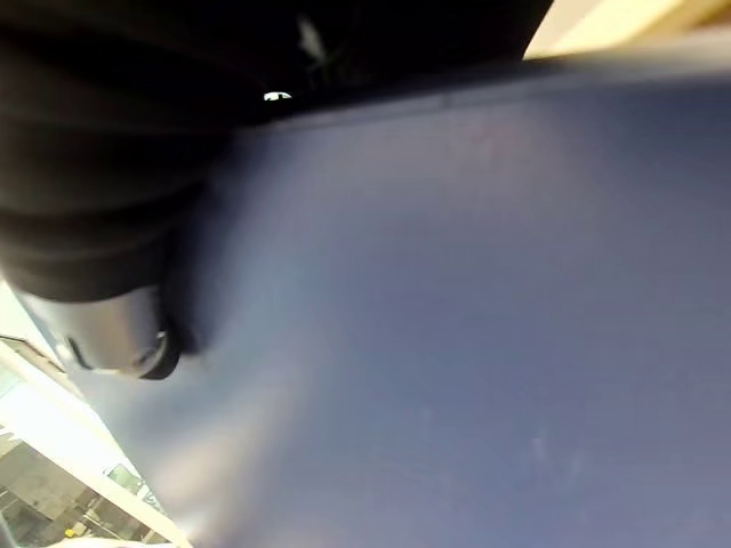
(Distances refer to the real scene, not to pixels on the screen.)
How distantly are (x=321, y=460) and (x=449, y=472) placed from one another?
0.042m

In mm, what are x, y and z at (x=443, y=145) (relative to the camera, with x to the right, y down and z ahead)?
(22, -35, 86)

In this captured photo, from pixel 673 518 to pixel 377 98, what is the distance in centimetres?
11.2

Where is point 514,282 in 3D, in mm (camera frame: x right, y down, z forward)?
(43, -1, 93)

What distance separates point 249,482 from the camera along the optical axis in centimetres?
14.6

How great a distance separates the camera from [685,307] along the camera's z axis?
64mm

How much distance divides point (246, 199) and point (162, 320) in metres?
0.050

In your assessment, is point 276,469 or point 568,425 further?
point 276,469

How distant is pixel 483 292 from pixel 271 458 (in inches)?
4.26

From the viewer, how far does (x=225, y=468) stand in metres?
0.154

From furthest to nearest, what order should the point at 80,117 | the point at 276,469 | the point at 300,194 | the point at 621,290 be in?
1. the point at 276,469
2. the point at 300,194
3. the point at 621,290
4. the point at 80,117

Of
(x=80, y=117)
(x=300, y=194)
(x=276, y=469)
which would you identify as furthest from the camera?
(x=276, y=469)

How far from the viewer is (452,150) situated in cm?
8.6

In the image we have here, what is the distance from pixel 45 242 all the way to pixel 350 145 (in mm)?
76

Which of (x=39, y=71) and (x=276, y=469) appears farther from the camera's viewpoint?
(x=276, y=469)

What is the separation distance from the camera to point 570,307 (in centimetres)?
8.9

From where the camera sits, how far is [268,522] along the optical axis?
15.0 cm

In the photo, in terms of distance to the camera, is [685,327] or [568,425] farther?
[568,425]

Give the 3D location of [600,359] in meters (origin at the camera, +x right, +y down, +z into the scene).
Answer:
(0.062, 0.018, 0.087)

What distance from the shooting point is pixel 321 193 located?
10.6cm

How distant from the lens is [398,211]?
0.098 m

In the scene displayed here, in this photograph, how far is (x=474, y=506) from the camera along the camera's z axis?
0.119 meters
